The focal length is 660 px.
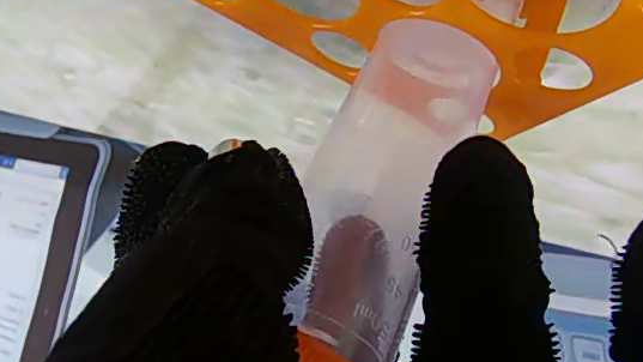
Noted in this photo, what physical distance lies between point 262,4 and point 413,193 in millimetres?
66

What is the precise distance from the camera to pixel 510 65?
154mm

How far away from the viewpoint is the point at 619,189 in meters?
0.308

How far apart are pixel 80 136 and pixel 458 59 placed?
73.4cm

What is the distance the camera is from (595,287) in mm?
536

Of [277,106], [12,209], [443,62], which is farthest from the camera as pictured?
[12,209]

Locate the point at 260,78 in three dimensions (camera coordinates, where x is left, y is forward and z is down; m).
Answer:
(0.032, 0.344, -0.051)

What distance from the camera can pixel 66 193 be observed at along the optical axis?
76.8cm

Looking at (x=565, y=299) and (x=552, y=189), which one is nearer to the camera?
(x=552, y=189)

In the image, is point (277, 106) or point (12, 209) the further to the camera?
point (12, 209)

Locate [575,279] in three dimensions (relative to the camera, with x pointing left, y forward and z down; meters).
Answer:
(-0.211, 0.544, 0.083)

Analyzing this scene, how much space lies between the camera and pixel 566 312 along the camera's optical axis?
532 mm

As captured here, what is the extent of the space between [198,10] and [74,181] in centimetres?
53.3

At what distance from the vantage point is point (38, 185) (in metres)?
0.788

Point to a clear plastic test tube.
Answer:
[388,195]

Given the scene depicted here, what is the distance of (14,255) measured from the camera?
0.743m

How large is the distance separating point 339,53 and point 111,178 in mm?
632

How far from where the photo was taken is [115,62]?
40.7 cm
